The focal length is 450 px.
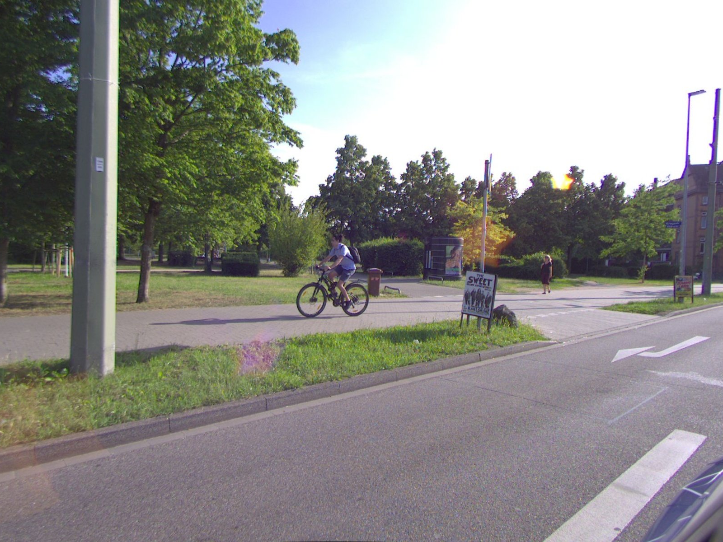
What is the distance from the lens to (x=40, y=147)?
301 inches

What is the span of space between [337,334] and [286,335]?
2.75 ft

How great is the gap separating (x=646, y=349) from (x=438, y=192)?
41.9 metres

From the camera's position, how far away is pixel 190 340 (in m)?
6.71

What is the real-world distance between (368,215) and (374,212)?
1.59m

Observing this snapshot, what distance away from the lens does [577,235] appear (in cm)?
5784

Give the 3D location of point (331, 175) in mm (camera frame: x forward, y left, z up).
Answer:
(48012, 3283, 9867)

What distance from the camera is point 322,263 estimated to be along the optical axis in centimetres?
1021

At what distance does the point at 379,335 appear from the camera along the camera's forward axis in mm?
7835

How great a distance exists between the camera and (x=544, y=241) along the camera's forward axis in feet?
181

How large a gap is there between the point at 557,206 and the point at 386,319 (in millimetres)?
48665

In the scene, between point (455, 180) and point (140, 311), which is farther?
point (455, 180)

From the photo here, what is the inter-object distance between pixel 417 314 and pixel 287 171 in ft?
19.5

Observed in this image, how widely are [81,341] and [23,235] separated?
5691 millimetres

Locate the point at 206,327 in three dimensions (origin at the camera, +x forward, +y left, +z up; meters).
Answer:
(7.78, 2.75, -0.96)

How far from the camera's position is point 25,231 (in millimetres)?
8935

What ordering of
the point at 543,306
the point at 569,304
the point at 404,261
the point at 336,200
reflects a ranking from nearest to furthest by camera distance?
1. the point at 543,306
2. the point at 569,304
3. the point at 404,261
4. the point at 336,200

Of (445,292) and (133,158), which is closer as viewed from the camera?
(133,158)

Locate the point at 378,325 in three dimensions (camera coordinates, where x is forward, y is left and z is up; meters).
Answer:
(9.08, -0.34, -1.05)

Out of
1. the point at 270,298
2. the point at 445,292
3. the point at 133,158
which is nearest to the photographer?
the point at 133,158

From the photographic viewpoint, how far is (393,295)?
1553 cm

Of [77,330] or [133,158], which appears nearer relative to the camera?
[77,330]

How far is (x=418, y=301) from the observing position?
13.8 meters
